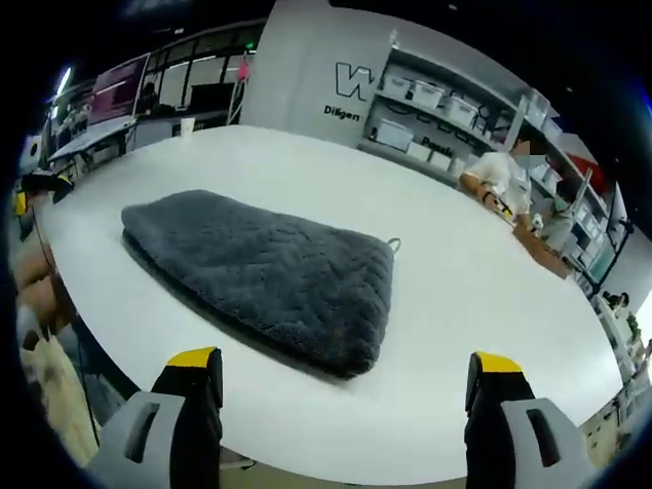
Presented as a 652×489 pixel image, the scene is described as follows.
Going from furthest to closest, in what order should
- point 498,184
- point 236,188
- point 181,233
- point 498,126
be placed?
point 498,126 > point 498,184 > point 236,188 > point 181,233

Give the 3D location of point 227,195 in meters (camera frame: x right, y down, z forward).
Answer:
(-0.184, -0.092, 0.369)

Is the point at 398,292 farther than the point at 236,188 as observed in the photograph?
No

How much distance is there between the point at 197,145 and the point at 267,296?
744mm

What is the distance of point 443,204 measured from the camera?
2.195 feet

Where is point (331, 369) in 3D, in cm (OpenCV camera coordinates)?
(0.3, 10.8, 16.6)

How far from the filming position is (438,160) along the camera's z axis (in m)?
2.081

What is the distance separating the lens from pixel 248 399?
128 mm

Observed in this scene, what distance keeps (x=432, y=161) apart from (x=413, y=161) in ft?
0.938

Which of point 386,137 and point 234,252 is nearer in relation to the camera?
point 234,252

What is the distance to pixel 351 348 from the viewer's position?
152mm

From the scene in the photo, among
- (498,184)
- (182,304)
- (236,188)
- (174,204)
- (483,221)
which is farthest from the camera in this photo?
(498,184)

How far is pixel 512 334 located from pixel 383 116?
270.8 centimetres

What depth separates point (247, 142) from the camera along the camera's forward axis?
751 mm

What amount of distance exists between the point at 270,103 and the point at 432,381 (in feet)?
9.953

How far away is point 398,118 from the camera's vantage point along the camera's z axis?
7.375 ft

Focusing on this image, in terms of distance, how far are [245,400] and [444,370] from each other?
7.71 inches

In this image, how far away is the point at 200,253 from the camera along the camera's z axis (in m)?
0.210

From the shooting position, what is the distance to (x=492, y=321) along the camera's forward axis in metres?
0.254

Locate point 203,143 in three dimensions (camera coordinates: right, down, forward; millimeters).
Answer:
(-470, -390, 670)

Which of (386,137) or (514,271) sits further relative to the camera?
(386,137)

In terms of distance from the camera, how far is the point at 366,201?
48.7 centimetres

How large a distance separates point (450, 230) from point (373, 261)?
37.7 cm
